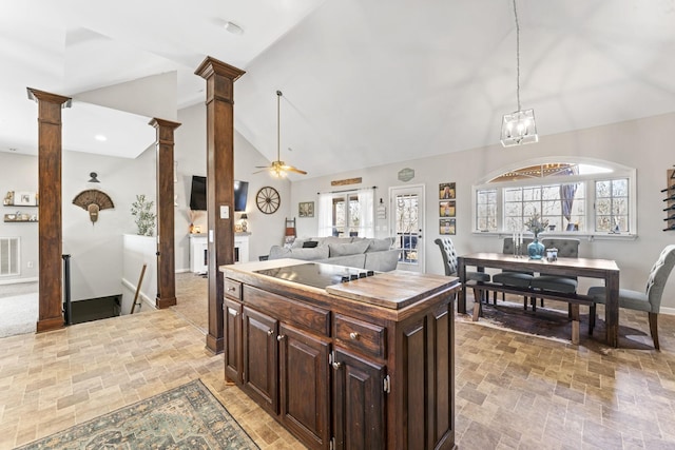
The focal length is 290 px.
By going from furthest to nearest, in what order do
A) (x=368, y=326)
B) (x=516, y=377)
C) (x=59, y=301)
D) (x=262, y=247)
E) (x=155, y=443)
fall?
1. (x=262, y=247)
2. (x=59, y=301)
3. (x=516, y=377)
4. (x=155, y=443)
5. (x=368, y=326)

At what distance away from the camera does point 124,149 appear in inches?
230

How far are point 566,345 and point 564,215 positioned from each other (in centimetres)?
268

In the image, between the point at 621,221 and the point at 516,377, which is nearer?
the point at 516,377

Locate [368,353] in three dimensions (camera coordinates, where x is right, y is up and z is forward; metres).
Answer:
(0.14, -0.56, 1.28)

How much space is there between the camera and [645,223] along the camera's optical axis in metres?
4.14

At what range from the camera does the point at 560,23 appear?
333cm

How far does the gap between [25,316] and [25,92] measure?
2927mm

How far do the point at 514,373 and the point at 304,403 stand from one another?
1879mm

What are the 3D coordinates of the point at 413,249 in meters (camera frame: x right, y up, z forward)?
(1.71, -0.54, 6.58)

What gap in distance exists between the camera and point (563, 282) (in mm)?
3369

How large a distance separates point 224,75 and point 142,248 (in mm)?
3694

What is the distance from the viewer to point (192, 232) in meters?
7.31

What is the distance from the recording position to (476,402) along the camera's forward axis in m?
2.09

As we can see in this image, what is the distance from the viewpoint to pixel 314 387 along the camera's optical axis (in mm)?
1539

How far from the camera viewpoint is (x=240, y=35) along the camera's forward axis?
2623mm

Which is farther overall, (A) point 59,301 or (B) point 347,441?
(A) point 59,301

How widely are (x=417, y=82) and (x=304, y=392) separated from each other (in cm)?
467

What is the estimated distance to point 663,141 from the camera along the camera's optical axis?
158 inches

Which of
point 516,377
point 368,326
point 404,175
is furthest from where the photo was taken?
point 404,175

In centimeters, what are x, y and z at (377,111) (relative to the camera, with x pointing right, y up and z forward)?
(75, 216, 558)

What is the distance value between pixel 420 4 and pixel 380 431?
4.24 meters

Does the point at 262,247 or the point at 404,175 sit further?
the point at 262,247
